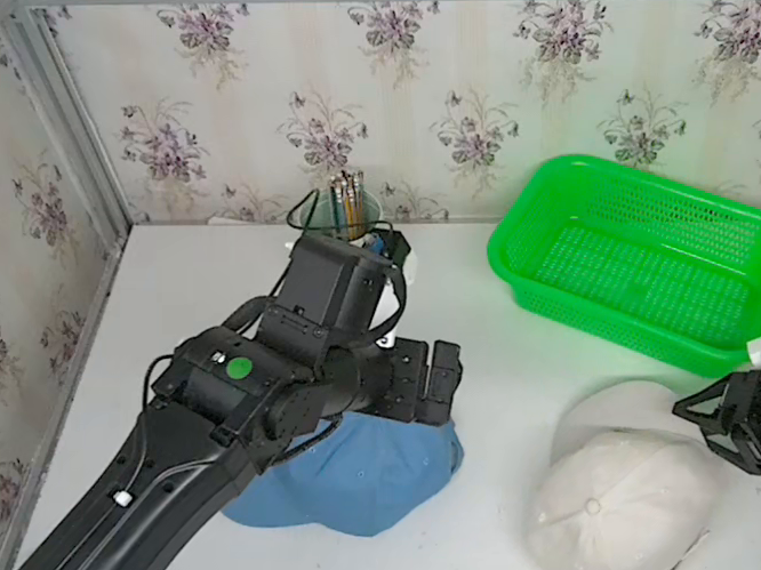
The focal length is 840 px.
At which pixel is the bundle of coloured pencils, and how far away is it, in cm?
(347, 190), 102.2 cm
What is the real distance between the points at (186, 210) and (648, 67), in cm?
69.5
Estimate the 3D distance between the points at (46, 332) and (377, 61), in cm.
55.2
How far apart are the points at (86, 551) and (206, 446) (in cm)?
7.8
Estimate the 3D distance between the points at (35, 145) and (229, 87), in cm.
25.0
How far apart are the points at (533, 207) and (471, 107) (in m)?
0.159
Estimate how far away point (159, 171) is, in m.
1.194
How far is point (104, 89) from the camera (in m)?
1.093
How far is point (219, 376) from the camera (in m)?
0.492
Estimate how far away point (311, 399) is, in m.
0.519
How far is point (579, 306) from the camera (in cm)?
103.5
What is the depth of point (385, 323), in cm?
61.0
